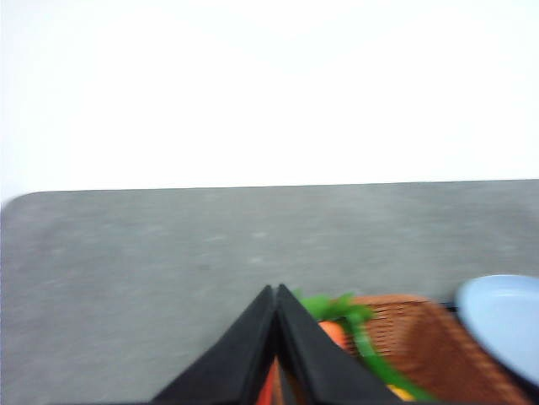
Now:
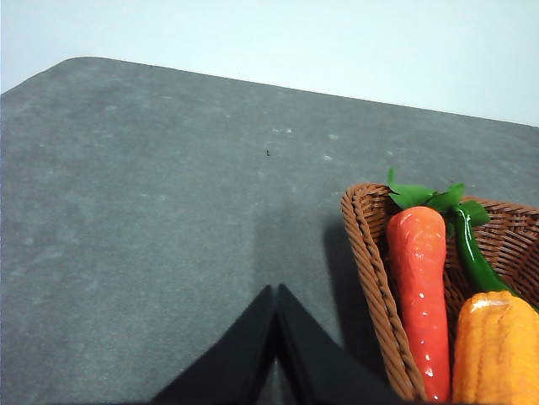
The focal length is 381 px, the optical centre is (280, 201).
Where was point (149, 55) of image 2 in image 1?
[85, 182]
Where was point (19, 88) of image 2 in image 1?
out of view
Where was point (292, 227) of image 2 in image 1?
hidden
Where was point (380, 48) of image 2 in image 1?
[288, 145]
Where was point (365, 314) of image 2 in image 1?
out of view
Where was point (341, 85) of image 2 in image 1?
[262, 178]
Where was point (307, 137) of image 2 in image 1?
[237, 240]
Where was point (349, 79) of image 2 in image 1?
[268, 172]
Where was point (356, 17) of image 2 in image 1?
[263, 125]
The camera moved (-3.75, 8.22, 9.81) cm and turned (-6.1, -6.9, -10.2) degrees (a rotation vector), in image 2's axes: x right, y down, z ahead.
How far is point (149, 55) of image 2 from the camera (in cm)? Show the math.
Match in image 1: (85, 182)
Lens distortion: small
With the camera's turn undone = (85, 182) rotated by (6.1, 6.9, 10.2) degrees = (147, 114)
Parallax in y = 114 - 55 = 59 px
Pixels from centre = 114 - 201 = -87 px
Depth = (focal length * move down - pixels from centre * move ahead) / parallax = (381 * 8.22 - (-87) * 9.81) / 59 = (3131.82 - (-853.47)) / 59 = 3985.29 / 59 = 67.5 cm
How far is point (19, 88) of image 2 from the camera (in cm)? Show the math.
Match in image 1: out of view, so can't triangulate
Estimated depth ~ 51.5 cm
